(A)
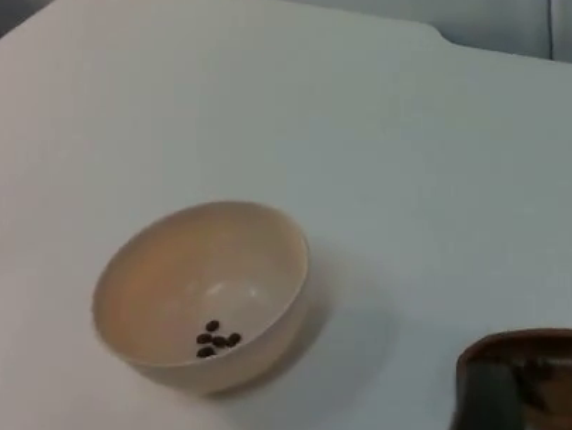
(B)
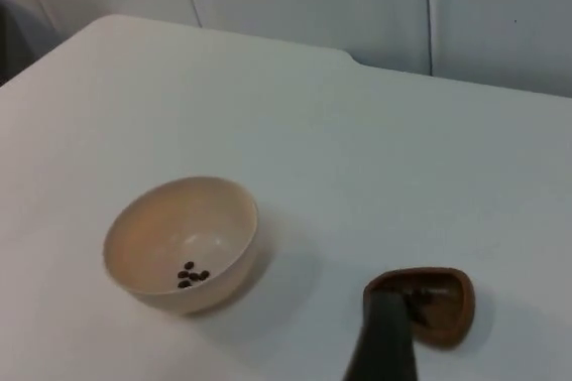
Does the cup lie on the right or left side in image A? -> Right
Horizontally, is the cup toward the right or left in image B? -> Right
